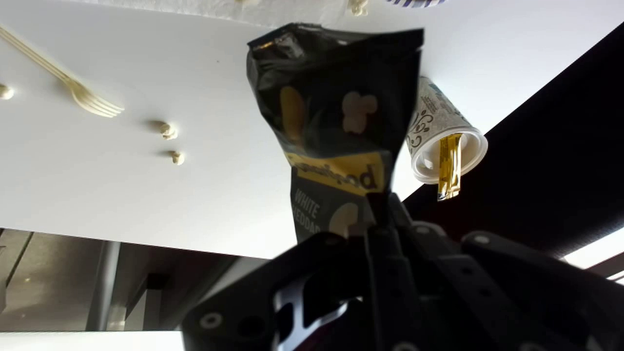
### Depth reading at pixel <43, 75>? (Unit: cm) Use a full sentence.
From where the picture was taken, pixel <43, 75> is about 38.2 cm away.

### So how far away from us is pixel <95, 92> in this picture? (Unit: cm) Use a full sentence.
As far as I can tell, pixel <95, 92> is 40.8 cm from the camera.

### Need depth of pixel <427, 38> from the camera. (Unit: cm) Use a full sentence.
The distance between the camera and pixel <427, 38> comes out to 43.2 cm.

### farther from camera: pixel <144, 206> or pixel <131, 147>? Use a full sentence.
Measured from the camera, the farther of pixel <144, 206> and pixel <131, 147> is pixel <144, 206>.

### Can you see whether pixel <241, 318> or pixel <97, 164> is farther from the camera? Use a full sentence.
In this photo, of pixel <241, 318> and pixel <97, 164>, the more distant one is pixel <97, 164>.

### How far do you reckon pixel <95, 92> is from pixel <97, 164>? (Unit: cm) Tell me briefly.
From pixel <95, 92> to pixel <97, 164> it is 12.8 cm.

